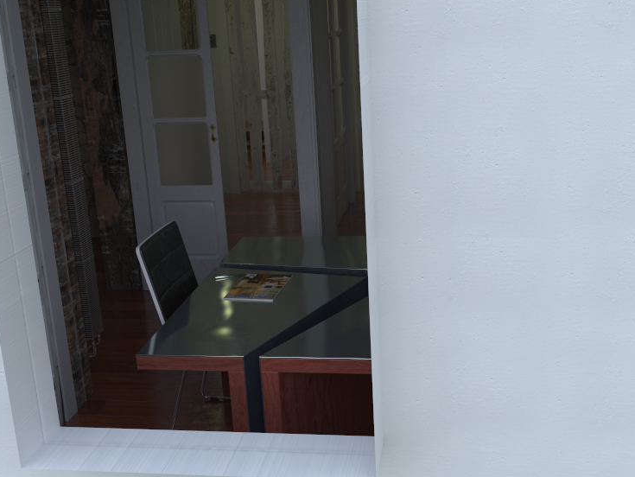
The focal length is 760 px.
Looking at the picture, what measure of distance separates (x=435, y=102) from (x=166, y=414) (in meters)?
2.43

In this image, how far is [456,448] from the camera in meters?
2.10

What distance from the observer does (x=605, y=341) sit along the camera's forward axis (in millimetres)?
1935

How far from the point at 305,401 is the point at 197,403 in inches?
42.6

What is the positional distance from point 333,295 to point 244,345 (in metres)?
0.55

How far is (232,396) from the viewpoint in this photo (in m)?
2.78

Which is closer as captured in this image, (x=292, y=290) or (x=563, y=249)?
(x=563, y=249)

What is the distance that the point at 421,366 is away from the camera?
204 cm

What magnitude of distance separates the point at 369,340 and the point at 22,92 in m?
1.82

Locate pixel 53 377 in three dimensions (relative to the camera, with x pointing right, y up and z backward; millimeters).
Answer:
(-1203, -632, -3600)

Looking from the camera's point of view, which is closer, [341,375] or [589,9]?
[589,9]

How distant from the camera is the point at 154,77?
4932mm

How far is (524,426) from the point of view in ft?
6.70

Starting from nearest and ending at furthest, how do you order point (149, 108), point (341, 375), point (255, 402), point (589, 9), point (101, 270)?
point (589, 9), point (255, 402), point (341, 375), point (149, 108), point (101, 270)

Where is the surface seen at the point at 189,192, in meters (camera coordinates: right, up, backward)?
(-0.85, 0.31, -5.11)

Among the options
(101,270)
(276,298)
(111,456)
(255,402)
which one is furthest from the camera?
(101,270)

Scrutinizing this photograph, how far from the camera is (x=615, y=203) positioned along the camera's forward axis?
6.00ft

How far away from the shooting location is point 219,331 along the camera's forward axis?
2.95 metres

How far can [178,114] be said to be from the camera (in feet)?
16.3

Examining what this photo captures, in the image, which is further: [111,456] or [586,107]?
[111,456]

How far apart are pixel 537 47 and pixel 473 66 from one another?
153mm

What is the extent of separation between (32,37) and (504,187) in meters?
2.39

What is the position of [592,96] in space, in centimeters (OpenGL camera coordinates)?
(65, 33, -176)
